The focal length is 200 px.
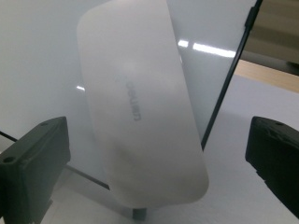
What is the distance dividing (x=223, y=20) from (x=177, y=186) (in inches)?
4.27

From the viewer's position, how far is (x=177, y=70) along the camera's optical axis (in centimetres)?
11.3

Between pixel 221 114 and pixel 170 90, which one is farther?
pixel 221 114

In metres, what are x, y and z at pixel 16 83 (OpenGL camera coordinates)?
(-0.113, 0.024, -0.165)

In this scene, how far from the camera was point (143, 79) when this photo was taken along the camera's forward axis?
0.116 metres

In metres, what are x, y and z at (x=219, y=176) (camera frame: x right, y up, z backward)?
(0.070, -0.065, -0.205)

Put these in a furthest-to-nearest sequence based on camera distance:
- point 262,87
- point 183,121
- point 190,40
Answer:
point 262,87
point 190,40
point 183,121

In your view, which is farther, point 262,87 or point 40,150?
point 262,87

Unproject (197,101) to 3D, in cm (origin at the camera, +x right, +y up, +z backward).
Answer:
(3.2, 0.7, -13.7)

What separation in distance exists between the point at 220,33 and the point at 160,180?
0.101 m

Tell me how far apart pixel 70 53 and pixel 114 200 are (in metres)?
0.127

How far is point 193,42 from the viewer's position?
0.448 feet

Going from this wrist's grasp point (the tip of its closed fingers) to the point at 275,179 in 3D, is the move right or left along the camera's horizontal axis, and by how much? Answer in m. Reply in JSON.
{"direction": "right", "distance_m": 0.043}

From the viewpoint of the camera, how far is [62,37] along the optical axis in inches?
6.13

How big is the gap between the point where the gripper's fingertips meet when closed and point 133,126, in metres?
0.015

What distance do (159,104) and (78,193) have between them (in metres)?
0.116

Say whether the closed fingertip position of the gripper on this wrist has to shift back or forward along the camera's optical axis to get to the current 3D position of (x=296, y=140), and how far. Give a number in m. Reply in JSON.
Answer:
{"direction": "back", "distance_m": 0.041}

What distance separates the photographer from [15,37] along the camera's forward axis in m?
0.165

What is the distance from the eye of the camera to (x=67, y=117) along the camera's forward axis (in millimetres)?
156

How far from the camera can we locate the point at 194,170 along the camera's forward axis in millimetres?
116

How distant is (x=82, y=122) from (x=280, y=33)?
4.993 feet

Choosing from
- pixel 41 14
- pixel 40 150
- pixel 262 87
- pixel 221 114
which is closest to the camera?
pixel 40 150

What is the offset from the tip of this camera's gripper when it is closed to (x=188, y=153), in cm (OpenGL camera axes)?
(1.8, -1.7, -0.2)

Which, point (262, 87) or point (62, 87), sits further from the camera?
point (262, 87)

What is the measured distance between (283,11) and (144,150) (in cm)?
148.9

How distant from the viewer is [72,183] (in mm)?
177

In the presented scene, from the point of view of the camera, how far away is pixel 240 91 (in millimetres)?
310
